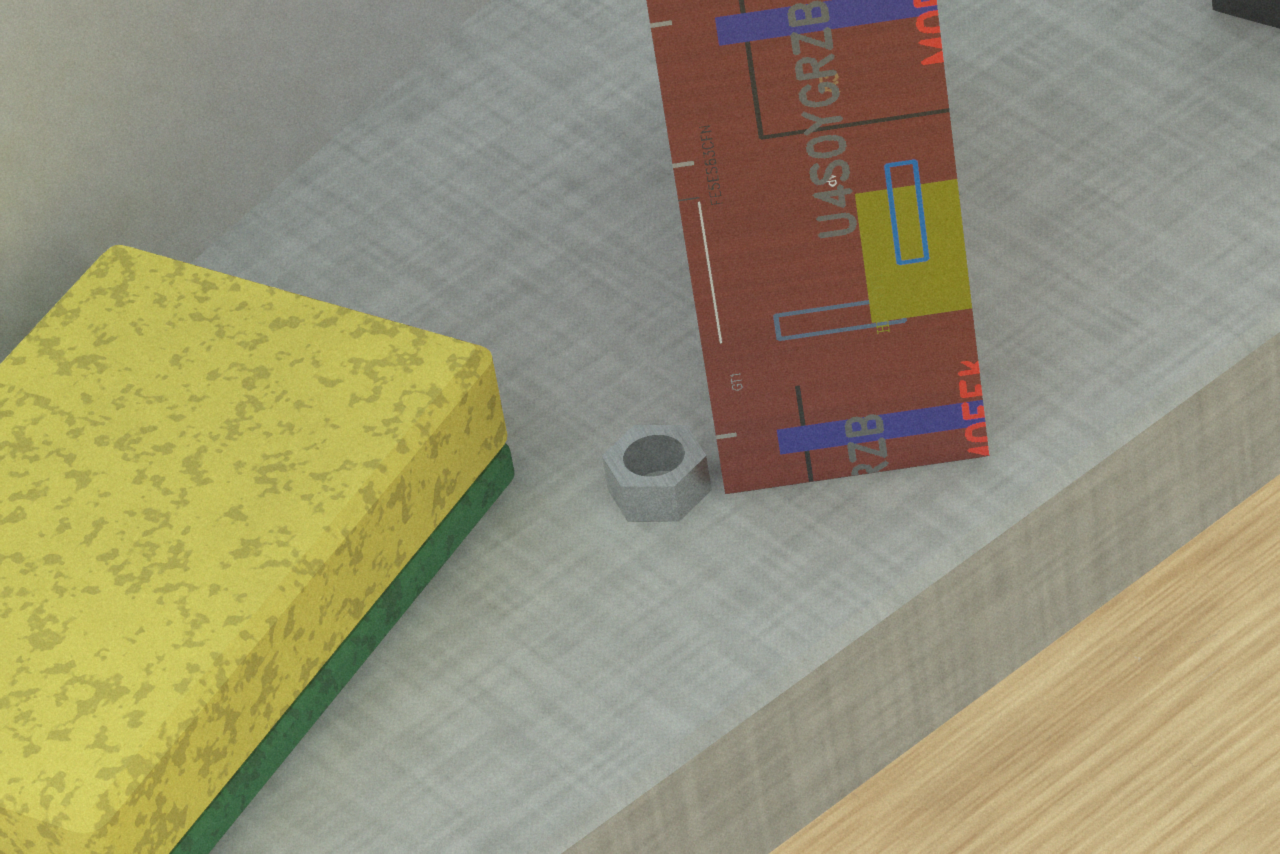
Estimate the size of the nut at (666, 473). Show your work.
Real size ≈ 1.4 cm
Edge pixels: (605, 473), (708, 473)
Apparent size = 708 − 605 = 103 px
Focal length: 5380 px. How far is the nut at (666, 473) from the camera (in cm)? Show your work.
Depth = focal length × real size ÷ apparent size = 5380 × 1.4 ÷ 103 = 73.1 cm
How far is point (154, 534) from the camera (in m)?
0.723
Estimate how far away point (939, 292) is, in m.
0.729
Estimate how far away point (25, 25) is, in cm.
75.6
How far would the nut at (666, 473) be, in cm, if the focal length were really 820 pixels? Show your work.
Depth = focal length × real size ÷ apparent size = 820 × 1.4 ÷ 103 = 11.1 cm
